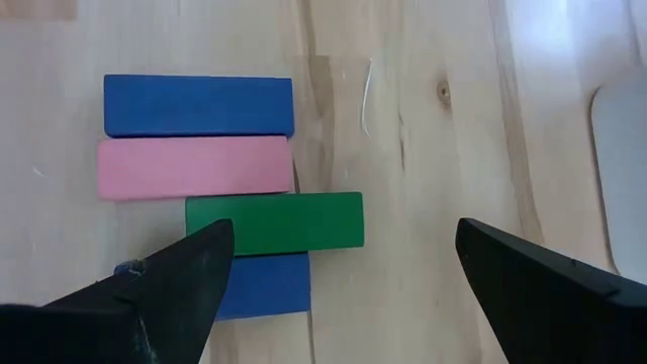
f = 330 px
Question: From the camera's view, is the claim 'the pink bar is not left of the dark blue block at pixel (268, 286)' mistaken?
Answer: yes

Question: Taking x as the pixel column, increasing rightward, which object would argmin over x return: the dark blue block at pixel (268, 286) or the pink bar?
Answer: the pink bar

